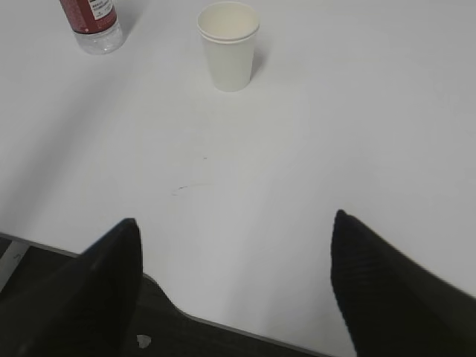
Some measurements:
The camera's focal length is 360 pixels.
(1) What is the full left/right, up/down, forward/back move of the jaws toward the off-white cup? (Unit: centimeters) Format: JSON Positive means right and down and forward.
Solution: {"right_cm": -0.2, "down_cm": -4.2, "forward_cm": 39.0}
